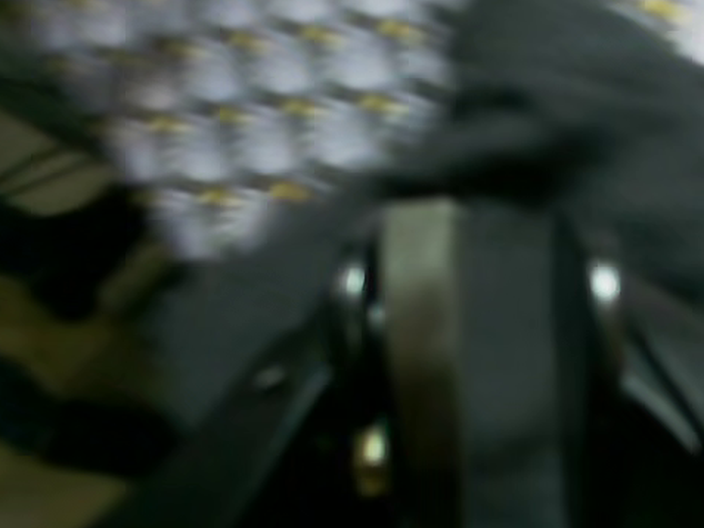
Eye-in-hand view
How far apart are the surface at 158,497 and the surface at 5,148 in real space, point to point, in m? Answer: 1.67
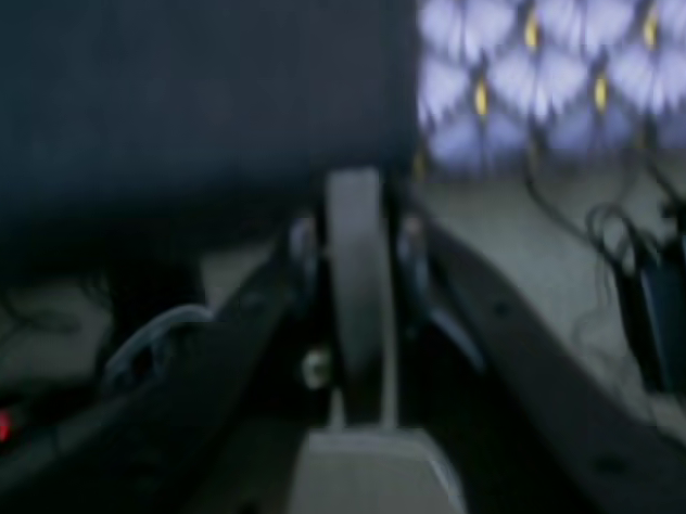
How far apart are the surface at 444,500 and the surface at 236,138 in real space, point to point, in m? Answer: 0.84
